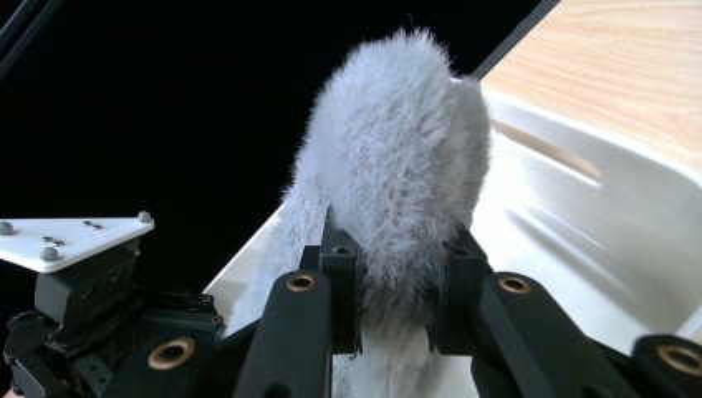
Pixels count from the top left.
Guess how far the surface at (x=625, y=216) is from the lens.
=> 6.7 inches.
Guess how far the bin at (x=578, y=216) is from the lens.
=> 8.3 inches.
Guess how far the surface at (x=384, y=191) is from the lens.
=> 3.3 inches.
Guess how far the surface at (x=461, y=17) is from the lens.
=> 36.6 inches.
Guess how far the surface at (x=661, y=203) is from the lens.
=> 5.4 inches.
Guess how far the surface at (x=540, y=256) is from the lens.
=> 8.8 inches.
